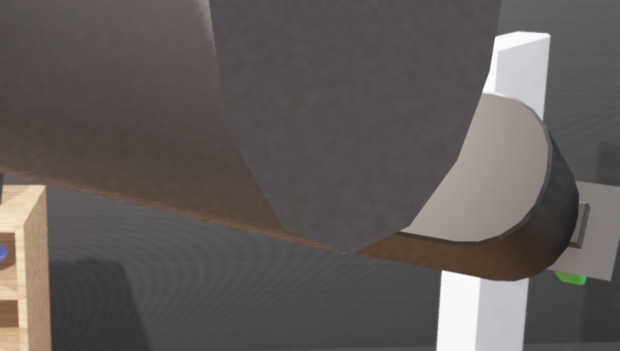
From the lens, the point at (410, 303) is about 3.13 metres away.
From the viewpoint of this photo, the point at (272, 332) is 3.09 metres away.
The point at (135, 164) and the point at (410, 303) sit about 3.02 metres from each other.
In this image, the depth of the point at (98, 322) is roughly 3.00 metres.
